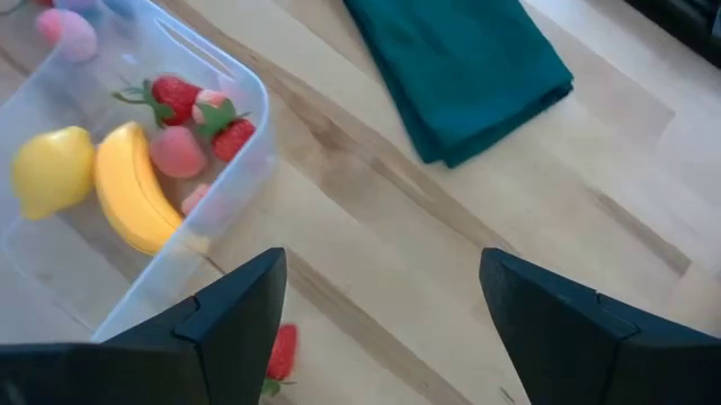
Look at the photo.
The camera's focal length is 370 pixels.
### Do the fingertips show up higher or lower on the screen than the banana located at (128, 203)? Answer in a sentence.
The fingertips are lower in the shot.

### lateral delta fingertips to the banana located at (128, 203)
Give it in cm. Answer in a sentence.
The arm's lateral step to align the jaws with the banana located at (128, 203) is 15.0 cm to the left.

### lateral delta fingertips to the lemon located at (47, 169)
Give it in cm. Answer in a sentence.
The arm's lateral step to align the jaws with the lemon located at (47, 169) is 19.8 cm to the left.

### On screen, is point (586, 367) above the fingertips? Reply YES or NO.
NO.

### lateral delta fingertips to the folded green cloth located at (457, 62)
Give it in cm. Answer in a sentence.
The arm's lateral step to align the jaws with the folded green cloth located at (457, 62) is 6.2 cm to the right.

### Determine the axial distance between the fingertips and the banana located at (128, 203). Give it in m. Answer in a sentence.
Looking down the gripper's axis, the fingertips are behind the banana located at (128, 203) by 0.110 m.

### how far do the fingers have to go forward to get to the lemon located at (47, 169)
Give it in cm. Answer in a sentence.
For the fingertips to be even with the lemon located at (47, 169), the arm must advance 11.5 cm.

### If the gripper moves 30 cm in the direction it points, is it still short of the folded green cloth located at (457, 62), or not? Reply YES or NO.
NO

